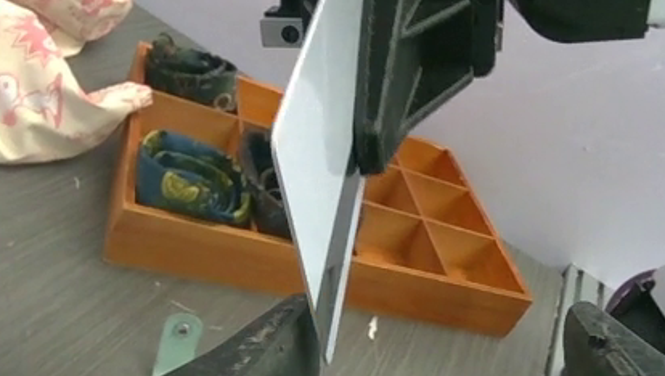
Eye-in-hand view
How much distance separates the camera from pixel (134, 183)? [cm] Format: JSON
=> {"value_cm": 49.5}
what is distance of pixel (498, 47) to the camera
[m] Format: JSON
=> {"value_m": 0.228}
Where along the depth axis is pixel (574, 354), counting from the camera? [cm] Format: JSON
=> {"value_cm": 12.4}
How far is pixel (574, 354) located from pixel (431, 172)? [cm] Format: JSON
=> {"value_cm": 66.7}
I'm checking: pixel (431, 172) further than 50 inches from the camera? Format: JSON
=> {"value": false}
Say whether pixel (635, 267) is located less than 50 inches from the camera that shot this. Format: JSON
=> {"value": true}
